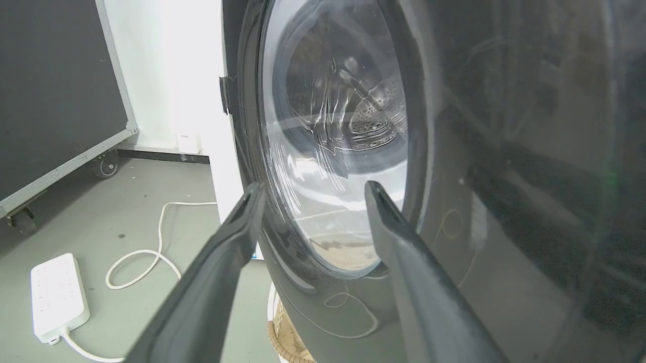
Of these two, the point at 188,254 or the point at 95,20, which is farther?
the point at 95,20

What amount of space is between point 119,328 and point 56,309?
158mm

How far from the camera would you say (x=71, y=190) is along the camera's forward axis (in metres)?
0.94

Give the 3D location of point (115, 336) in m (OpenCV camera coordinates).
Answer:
(-0.442, 0.347, 0.506)

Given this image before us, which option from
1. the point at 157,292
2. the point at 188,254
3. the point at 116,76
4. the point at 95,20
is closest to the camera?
the point at 157,292

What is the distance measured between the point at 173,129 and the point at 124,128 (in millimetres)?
191

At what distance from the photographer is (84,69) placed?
809 millimetres

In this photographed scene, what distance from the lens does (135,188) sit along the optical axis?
0.97 meters

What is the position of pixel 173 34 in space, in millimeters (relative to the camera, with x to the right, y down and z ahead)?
(-543, -522, 886)

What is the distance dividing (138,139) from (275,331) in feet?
3.74

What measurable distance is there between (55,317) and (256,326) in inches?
17.35

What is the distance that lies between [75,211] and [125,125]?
397 mm

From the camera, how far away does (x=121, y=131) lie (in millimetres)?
1011

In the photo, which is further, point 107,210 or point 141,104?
point 141,104

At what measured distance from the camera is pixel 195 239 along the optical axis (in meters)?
0.75

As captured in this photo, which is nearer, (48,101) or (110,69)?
(48,101)

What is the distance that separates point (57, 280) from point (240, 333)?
0.49 m

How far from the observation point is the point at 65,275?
1.946 ft

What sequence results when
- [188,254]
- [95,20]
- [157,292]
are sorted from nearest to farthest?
[157,292]
[188,254]
[95,20]

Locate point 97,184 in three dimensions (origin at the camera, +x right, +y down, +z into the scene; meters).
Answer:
(-0.922, 0.036, 0.986)

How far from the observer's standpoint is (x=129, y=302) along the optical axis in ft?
1.88

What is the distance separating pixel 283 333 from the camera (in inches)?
17.56

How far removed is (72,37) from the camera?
0.75 meters
